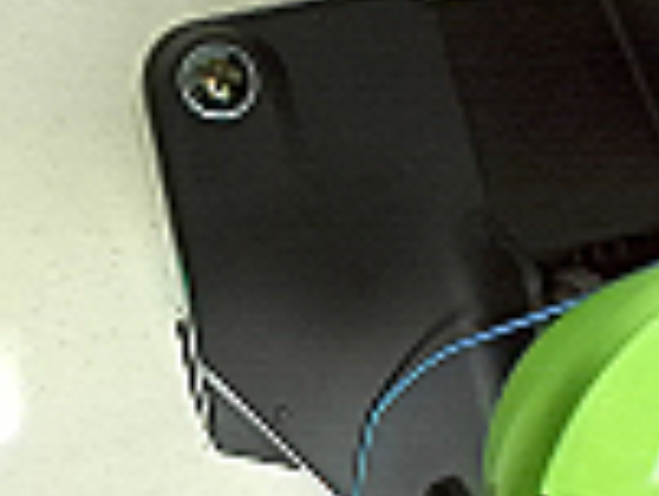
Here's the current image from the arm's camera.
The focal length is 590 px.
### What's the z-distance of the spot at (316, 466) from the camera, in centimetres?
About 38.7 cm from the camera.

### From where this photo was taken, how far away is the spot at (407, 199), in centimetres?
Roughly 41.7 cm.

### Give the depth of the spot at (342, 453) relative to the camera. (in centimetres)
The depth is 39.0 cm.

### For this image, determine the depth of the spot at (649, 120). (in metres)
Maybe 0.495 m.

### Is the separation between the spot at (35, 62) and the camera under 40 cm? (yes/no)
no

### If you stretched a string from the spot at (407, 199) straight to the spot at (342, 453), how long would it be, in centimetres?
17.8 cm or so.

